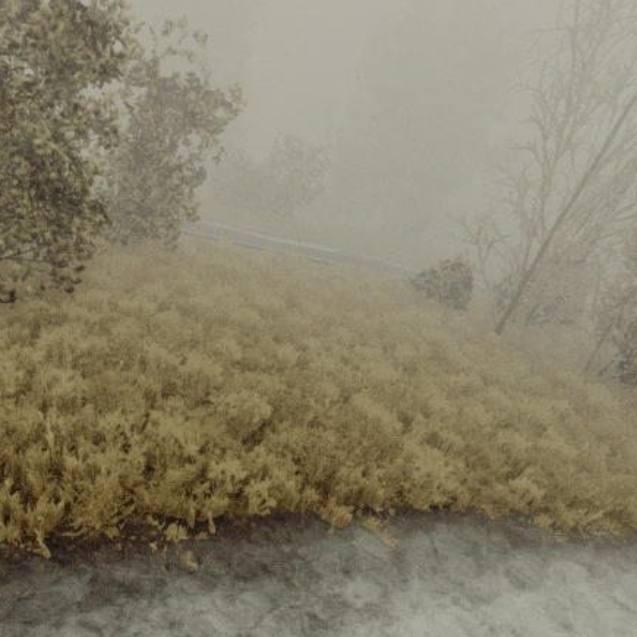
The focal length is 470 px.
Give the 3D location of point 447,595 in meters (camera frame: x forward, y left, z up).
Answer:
(4.73, -1.32, -2.86)

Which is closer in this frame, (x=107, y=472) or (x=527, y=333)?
(x=107, y=472)

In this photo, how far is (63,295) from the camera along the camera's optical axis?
8052mm

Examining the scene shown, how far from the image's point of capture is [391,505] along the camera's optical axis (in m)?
5.74

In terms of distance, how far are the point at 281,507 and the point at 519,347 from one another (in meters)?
12.6

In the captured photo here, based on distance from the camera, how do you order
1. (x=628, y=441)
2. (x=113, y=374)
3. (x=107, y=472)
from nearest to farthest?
(x=107, y=472) → (x=113, y=374) → (x=628, y=441)

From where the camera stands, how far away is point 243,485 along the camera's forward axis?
510 centimetres

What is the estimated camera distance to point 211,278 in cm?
1155

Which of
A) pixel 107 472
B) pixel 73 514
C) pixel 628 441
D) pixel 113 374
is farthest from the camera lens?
pixel 628 441

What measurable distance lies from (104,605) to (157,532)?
2.79 ft

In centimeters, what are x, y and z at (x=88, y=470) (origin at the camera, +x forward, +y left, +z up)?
(423, 226, -149)

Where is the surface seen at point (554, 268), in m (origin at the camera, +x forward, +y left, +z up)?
(17.42, -7.88, 1.56)

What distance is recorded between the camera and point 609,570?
606cm

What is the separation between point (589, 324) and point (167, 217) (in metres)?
23.8

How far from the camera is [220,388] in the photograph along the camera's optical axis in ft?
22.2

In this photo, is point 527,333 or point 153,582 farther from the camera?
point 527,333

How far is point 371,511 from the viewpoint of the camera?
18.0ft

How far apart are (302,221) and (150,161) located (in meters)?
26.2

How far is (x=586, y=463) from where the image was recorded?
7787mm

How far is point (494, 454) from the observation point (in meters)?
6.87

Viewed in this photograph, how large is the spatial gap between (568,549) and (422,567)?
2.43m
